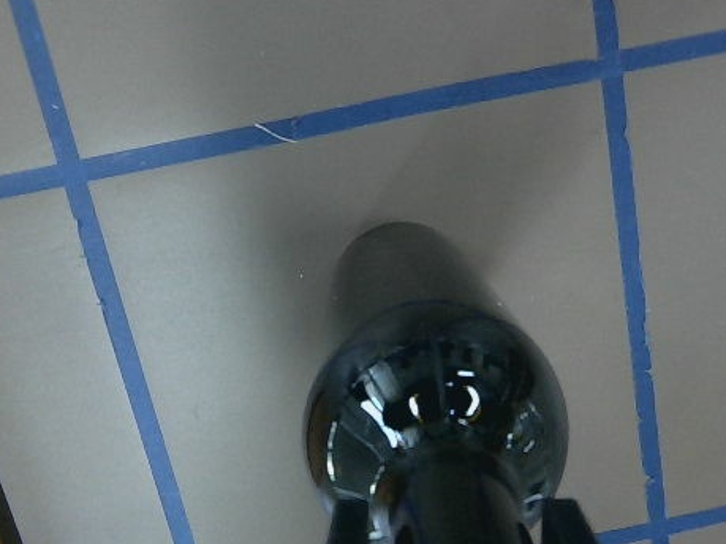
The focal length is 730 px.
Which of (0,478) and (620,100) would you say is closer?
(620,100)

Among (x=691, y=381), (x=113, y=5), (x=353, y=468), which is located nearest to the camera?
(x=353, y=468)

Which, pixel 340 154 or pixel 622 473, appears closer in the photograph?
pixel 340 154

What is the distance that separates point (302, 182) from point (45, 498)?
20.2cm

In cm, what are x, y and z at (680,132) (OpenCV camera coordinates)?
(14.4, -6.3, 32.7)

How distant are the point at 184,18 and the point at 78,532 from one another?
252 mm

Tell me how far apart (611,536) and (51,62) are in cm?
35.2

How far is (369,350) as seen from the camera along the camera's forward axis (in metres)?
0.19

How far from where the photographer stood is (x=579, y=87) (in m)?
0.32

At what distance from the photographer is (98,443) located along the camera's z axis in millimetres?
358

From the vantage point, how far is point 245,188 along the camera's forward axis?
0.33 metres

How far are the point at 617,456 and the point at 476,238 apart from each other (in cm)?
13.7

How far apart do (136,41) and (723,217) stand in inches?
10.78

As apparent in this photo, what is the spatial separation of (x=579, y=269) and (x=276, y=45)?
0.17 meters

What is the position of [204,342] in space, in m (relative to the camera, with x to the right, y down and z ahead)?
(-0.074, 0.033, 0.347)

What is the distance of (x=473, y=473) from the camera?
0.519 ft

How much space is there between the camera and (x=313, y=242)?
0.34 m

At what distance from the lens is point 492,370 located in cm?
18.5

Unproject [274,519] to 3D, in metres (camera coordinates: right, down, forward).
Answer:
(-0.045, 0.125, 0.371)

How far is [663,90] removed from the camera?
0.32 meters

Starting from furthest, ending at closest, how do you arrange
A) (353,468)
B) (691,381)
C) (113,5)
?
(691,381) → (113,5) → (353,468)

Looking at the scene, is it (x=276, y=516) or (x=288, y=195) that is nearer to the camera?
(x=288, y=195)

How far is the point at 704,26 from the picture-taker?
316 mm
